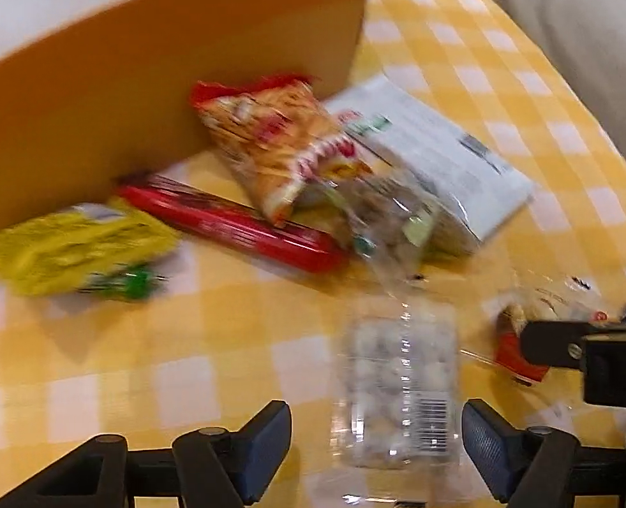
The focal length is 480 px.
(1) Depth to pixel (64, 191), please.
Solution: 22.3 centimetres
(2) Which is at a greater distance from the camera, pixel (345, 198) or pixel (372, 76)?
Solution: Pixel (372, 76)
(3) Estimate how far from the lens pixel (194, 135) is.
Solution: 25.7 centimetres
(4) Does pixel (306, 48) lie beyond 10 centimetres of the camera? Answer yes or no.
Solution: Yes
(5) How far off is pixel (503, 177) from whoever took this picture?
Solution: 26.2 centimetres
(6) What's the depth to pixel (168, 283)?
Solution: 23.0 centimetres
